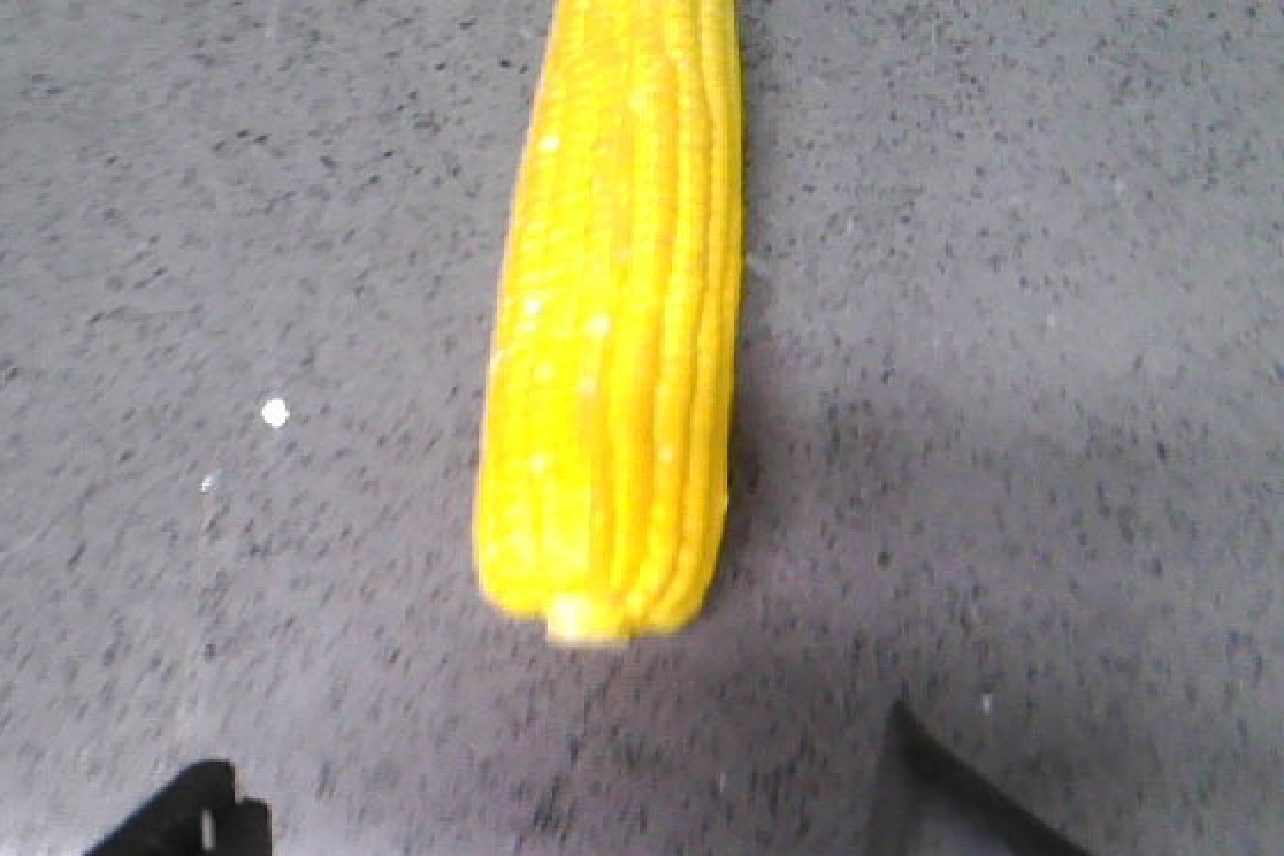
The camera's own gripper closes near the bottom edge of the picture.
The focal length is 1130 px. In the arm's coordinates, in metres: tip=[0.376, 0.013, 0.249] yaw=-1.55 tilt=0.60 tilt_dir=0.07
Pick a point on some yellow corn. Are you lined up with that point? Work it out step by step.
Yellow corn: at (601, 488)
Where the gripper would land, going straight down: (588, 816)
Gap right in the picture: about 0.005 m
Gap up in the picture: about 0.061 m
Picture right, in the arm's axes = (cos(yaw), sin(yaw)) = (cos(-1.55), sin(-1.55)) = (0.021, -1.000)
Picture up, in the arm's axes = (-sin(yaw), cos(yaw)) = (1.000, 0.021)
Move = gap right * picture right + gap up * picture up = 0.005 * (0.021, -1.000) + 0.061 * (1.000, 0.021) = (0.061, -0.004) m
Goal = tip + move = (0.376, 0.013) + (0.061, -0.004) = (0.437, 0.009) m
Distance to move = sqrt(0.061^2 + (-0.004)^2) = 0.061 m
Lined up (within 0.02 m)? 0.061 >= 0.02, so no
